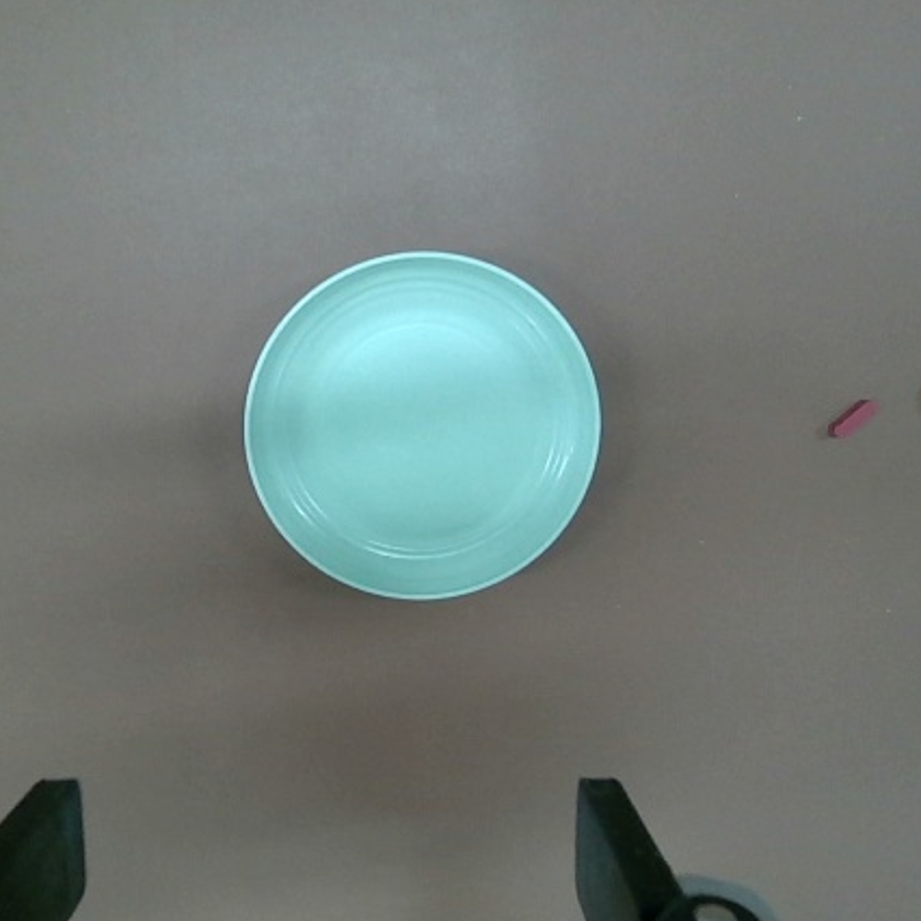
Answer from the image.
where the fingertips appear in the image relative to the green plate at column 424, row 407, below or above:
Below.
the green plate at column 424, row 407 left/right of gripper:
Right.
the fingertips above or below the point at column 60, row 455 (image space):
Below.
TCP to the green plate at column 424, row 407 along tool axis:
33 centimeters.
